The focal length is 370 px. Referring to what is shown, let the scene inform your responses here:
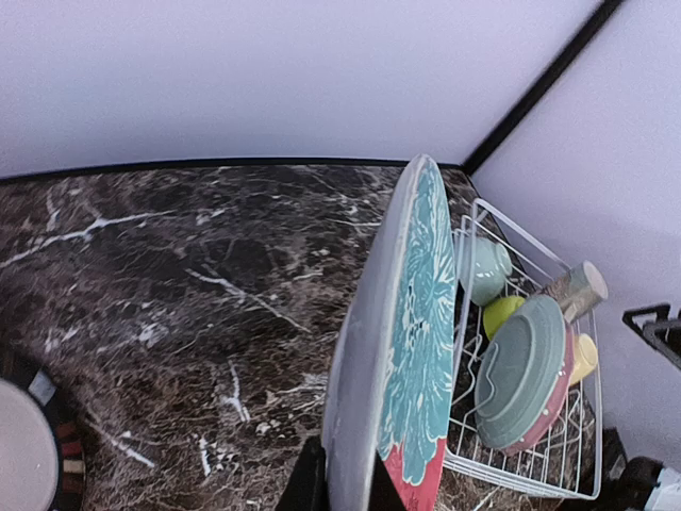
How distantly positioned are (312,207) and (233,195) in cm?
12.1

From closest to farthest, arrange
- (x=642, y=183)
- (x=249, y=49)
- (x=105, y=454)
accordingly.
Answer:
1. (x=105, y=454)
2. (x=249, y=49)
3. (x=642, y=183)

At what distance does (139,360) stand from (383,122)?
1.774ft

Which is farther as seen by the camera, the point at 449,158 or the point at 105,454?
the point at 449,158

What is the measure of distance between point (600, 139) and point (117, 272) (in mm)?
859

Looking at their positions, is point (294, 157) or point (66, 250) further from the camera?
point (294, 157)

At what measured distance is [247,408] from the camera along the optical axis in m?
0.359

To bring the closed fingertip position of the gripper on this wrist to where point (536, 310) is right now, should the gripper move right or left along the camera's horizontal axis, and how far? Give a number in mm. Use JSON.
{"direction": "right", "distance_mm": 237}

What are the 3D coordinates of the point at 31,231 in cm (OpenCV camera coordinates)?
(-37.4, -3.2, 34.8)

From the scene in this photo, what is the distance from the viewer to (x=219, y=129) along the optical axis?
1.631 ft

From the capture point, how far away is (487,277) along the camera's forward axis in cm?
51.1

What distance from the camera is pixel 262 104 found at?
1.615 feet

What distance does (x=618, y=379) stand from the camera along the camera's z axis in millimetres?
578

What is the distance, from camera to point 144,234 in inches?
16.35

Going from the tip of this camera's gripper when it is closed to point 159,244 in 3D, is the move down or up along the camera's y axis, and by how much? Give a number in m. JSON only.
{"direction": "up", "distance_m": 0.069}

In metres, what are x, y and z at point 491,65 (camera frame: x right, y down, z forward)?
(0.300, -0.359, 0.577)

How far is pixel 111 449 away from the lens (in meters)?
0.277

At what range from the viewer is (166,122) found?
17.55 inches

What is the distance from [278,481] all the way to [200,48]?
19.63 inches

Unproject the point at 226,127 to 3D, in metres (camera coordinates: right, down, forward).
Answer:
(-0.155, -0.190, 0.500)

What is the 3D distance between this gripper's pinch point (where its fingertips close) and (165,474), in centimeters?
30.0

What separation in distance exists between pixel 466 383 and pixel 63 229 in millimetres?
585

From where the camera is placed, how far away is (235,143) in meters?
0.533

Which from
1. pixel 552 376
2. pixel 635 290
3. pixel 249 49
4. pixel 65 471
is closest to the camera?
pixel 65 471

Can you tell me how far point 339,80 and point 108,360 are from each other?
1.578ft

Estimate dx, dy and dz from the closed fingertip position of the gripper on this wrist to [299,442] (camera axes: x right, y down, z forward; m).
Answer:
(-0.037, 0.147, 0.268)
